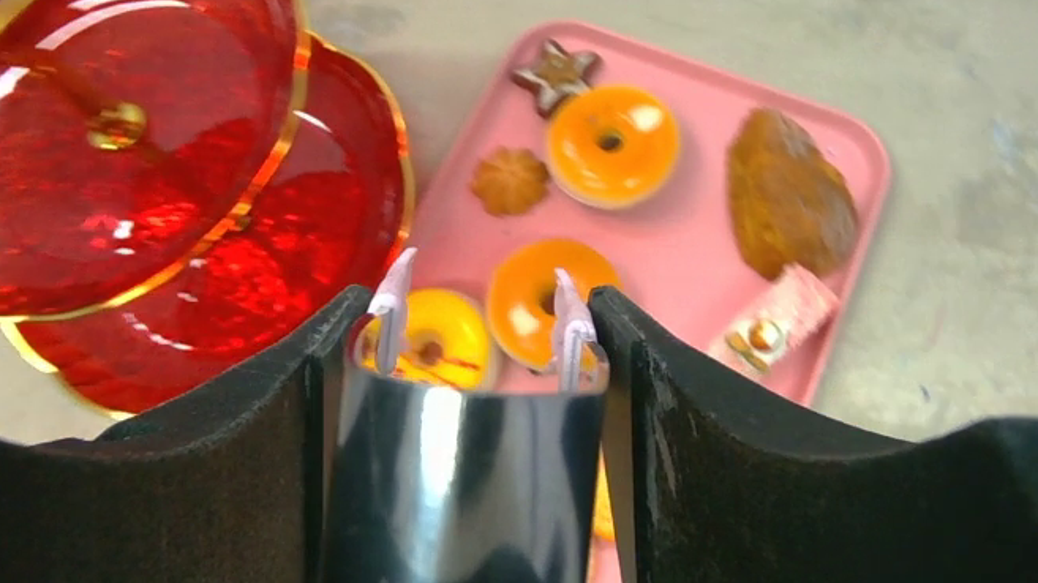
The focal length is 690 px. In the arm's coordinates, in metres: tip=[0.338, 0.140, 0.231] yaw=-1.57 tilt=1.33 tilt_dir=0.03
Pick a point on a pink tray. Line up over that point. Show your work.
Pink tray: pixel (664, 242)
Spot straight below the gripper: (549, 440)
Error right in the picture ~ 0.066 m
Error up in the picture ~ 0.100 m
Picture right, in the arm's axes = (cos(yaw), sin(yaw)) = (cos(-1.57), sin(-1.57)) = (0.001, -1.000)
Picture up, in the arm's axes = (-sin(yaw), cos(yaw)) = (1.000, 0.001)
Move = error right * picture right + error up * picture up = 0.066 * (0.001, -1.000) + 0.100 * (1.000, 0.001) = (0.100, -0.066) m
Goal = tip + move = (0.338, 0.140) + (0.100, -0.066) = (0.438, 0.074) m
Distance to move = sqrt(0.100**2 + (-0.066)**2) = 0.120 m
Lined up to begin with (within 0.02 m)? 0.120 >= 0.02, so no
